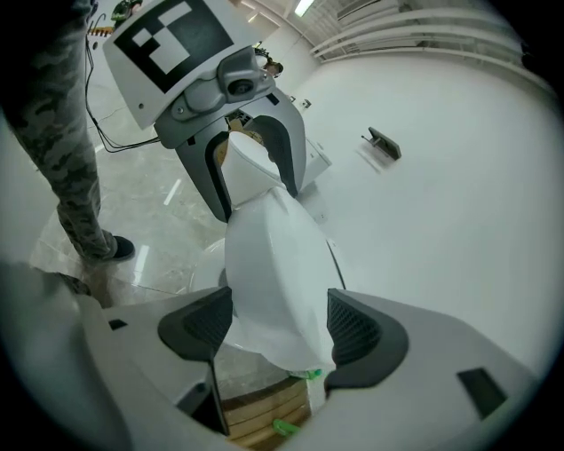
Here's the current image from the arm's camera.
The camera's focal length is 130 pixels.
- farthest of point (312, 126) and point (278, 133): point (312, 126)
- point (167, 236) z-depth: 582 mm
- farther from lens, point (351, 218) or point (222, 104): point (351, 218)
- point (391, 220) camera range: 580 mm
